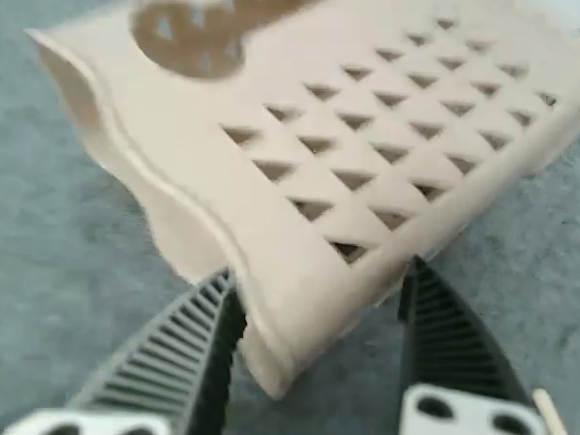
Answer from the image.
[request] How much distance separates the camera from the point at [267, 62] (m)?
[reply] 0.173 m, roughly.
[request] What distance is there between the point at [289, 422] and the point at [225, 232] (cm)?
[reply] Just about 8.5 cm.
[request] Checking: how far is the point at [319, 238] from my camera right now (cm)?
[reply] 13.4 cm from the camera.
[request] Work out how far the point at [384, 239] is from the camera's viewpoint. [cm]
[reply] 13.7 cm or so.
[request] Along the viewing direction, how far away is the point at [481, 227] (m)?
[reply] 0.219 m.
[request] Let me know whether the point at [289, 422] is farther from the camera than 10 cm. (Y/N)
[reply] Y
